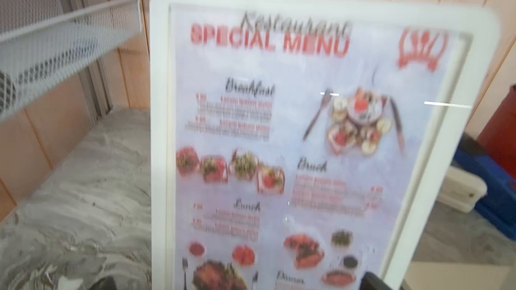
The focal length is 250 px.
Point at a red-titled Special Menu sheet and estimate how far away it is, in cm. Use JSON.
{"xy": [291, 147], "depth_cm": 14.0}
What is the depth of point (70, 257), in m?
0.23
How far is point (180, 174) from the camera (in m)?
0.16
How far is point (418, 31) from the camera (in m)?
0.11
